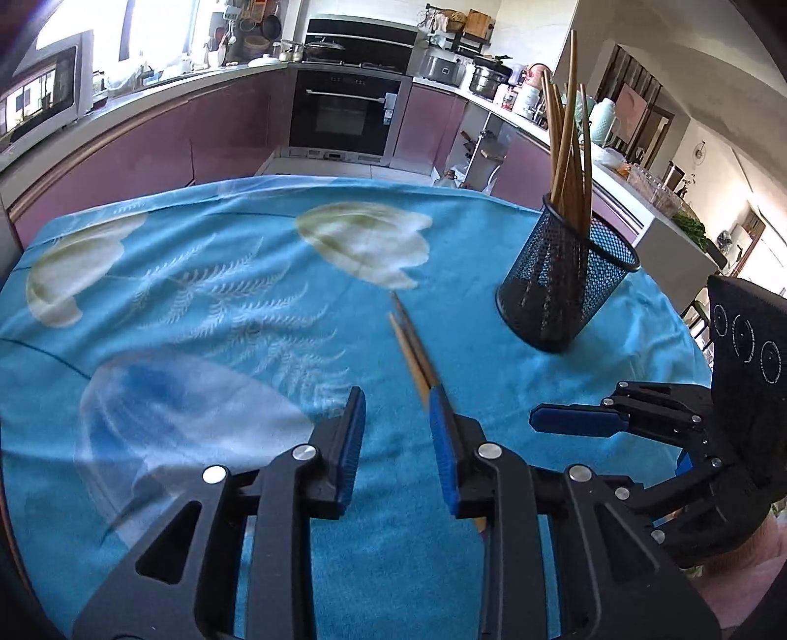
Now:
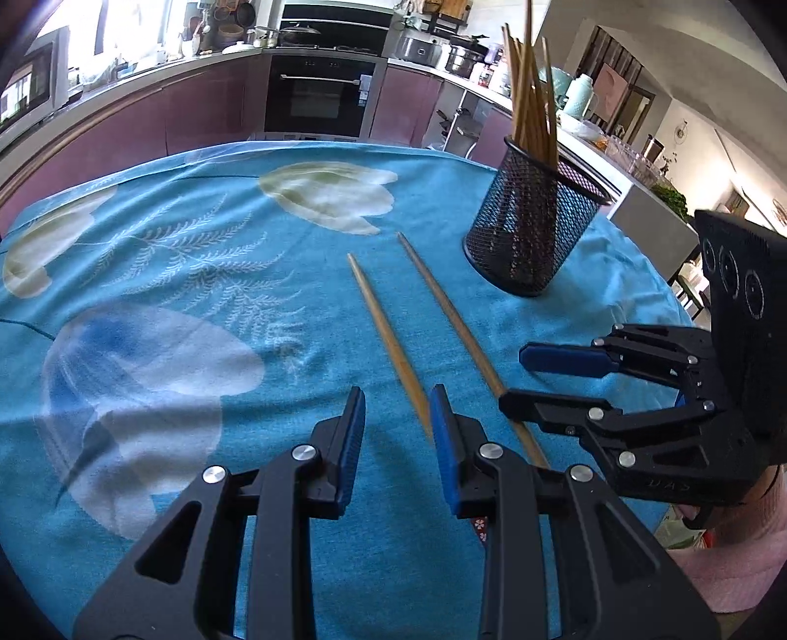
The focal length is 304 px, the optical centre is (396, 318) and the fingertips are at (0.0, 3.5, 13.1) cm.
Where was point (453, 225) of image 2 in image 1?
[486, 277]
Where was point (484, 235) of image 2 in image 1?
[517, 289]
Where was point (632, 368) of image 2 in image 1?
[638, 427]
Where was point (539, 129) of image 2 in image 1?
[575, 194]
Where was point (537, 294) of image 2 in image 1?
[564, 349]
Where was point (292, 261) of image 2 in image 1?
[335, 318]
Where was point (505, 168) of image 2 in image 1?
[541, 228]
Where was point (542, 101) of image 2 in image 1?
[579, 165]
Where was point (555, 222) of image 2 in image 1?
[585, 284]
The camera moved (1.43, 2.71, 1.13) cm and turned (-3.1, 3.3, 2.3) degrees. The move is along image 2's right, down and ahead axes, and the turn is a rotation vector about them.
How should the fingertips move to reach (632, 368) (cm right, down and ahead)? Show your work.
Same point in image 1: (638, 427)
Lens distortion: too large to triangulate
Depth by eye ~ 13.4 cm
Right of the camera ~ 13.6 cm
Down from the camera ~ 2.9 cm
From the fingertips = (right, down, depth) - fingertips = (13.6, 2.9, 13.4) - (0.0, 3.5, 13.1) = (13.6, -0.6, 0.3) cm
Between the fingers? no
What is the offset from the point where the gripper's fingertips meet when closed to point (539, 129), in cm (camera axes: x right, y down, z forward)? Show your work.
Same point in image 1: (575, 194)
Lens distortion: too large to triangulate
Depth by eye ~ 18.3 cm
Right of the camera ~ 11.1 cm
Down from the camera ~ -14.6 cm
From the fingertips = (right, down, depth) - fingertips = (11.1, -14.6, 18.3) - (0.0, 3.5, 13.1) = (11.1, -18.1, 5.2) cm
Between the fingers? no
